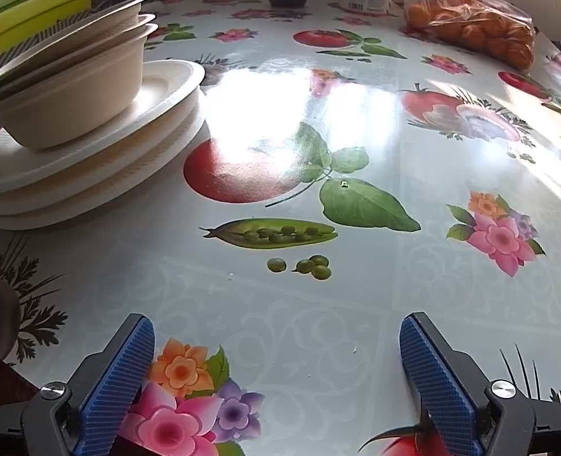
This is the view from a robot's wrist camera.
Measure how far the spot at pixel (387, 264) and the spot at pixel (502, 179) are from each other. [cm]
Around 11.2 cm.

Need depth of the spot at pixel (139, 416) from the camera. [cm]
The camera is 9.7 cm from the spot at pixel (139, 416).

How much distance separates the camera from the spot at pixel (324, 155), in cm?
Roughly 19.5 cm.

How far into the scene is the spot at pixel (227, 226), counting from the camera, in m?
About 0.157 m from the camera.

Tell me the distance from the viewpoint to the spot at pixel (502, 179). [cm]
It's roughly 18.3 cm from the lens.

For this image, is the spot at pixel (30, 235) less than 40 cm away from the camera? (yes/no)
Yes

